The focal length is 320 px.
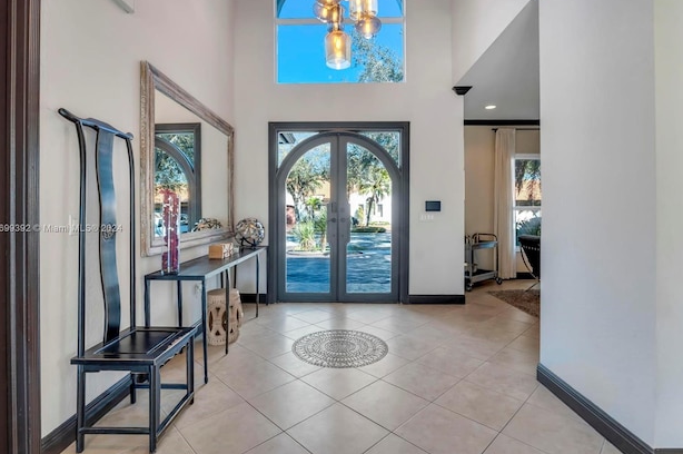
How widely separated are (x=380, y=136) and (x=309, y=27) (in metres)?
1.78

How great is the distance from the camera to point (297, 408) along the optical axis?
6.65 feet

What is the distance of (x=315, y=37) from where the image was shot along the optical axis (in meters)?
4.43

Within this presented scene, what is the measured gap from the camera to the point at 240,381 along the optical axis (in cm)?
237

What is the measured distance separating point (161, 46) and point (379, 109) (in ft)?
8.75

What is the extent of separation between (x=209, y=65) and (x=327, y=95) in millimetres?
1523

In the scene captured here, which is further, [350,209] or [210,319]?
[350,209]

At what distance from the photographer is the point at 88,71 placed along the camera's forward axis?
183 cm

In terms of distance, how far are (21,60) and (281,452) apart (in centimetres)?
226

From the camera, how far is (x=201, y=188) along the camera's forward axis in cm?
331

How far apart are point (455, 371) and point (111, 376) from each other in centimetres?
244

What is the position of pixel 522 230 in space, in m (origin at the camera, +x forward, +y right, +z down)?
(6.02, 3.35, 0.07)

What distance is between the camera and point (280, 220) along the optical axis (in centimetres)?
446

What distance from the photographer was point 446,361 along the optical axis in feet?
8.94

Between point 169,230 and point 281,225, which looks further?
point 281,225

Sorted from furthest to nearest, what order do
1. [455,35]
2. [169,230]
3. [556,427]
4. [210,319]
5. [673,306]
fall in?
1. [455,35]
2. [210,319]
3. [169,230]
4. [556,427]
5. [673,306]

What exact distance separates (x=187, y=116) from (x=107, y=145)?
1234 mm

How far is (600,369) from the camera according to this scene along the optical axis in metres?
1.86

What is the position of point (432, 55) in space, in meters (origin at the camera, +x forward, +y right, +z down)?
(4.33, 1.21, -2.30)

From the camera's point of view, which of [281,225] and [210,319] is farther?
[281,225]

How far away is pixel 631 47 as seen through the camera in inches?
64.9

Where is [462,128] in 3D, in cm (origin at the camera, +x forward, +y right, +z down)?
(437, 163, -133)

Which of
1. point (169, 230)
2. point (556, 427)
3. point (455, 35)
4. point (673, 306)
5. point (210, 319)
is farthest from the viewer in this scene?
point (455, 35)
